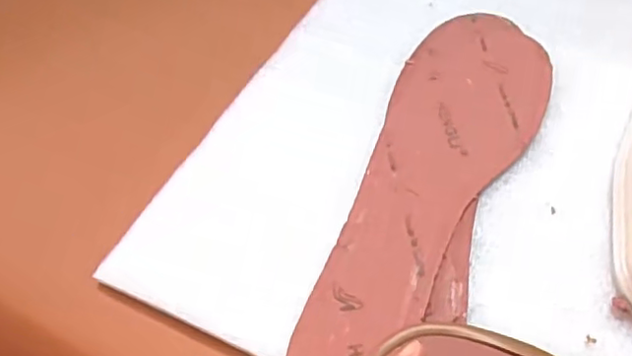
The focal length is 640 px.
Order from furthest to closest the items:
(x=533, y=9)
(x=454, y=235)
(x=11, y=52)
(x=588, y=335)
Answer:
(x=11, y=52) > (x=533, y=9) > (x=454, y=235) > (x=588, y=335)

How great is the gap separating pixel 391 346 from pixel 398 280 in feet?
0.11

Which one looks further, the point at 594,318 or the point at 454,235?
the point at 454,235

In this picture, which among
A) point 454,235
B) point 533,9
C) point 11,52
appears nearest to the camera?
point 454,235

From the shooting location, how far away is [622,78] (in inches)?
14.42

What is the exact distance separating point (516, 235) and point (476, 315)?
0.165 feet

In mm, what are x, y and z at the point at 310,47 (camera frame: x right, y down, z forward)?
(-2, -78, 394)

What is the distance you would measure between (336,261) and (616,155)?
16.4cm

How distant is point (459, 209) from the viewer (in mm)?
319

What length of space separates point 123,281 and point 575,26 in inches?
12.05

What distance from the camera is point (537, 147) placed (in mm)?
341

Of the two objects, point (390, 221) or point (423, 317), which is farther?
point (390, 221)

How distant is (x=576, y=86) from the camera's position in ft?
1.21

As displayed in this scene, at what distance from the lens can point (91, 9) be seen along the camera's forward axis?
49.4cm

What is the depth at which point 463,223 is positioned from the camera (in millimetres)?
315

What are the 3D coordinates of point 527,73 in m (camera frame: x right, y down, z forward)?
(0.127, -0.063, 0.370)

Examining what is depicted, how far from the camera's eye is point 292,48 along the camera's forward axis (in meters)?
0.40

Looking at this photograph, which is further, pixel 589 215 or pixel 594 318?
pixel 589 215

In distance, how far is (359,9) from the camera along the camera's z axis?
411mm

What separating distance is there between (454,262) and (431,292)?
0.066ft

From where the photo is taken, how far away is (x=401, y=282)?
0.971 ft

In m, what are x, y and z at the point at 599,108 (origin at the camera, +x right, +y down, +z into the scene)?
(0.166, -0.041, 0.354)

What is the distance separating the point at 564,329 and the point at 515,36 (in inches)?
7.61
